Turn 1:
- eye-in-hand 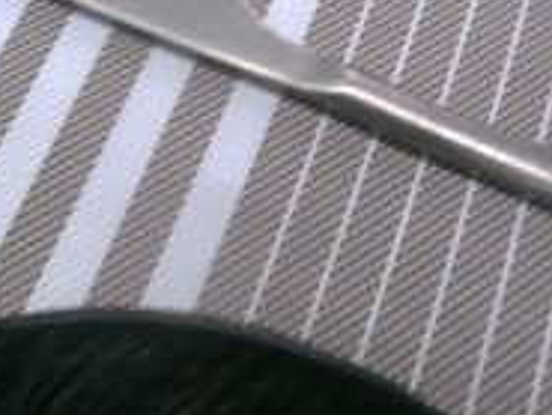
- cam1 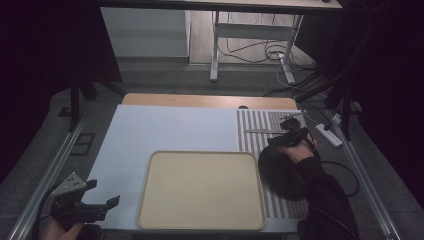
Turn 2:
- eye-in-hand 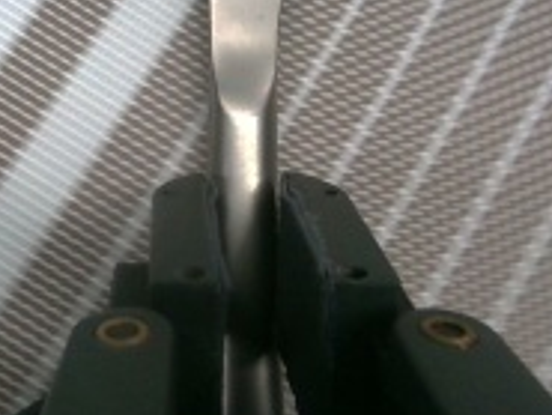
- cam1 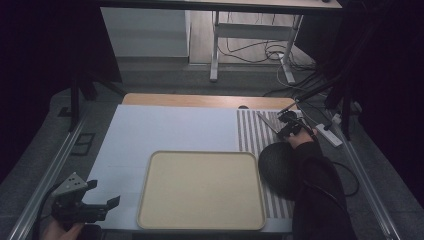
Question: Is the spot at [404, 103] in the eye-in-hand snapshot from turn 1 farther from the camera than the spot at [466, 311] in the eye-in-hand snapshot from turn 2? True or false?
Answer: true

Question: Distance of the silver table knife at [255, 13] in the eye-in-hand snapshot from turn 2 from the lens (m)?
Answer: approximately 0.091 metres

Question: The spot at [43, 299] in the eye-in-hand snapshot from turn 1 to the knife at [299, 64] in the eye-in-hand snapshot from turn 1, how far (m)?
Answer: approximately 0.081 metres

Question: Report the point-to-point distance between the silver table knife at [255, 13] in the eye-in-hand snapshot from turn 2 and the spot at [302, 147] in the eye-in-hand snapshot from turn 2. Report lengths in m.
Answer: approximately 0.025 metres

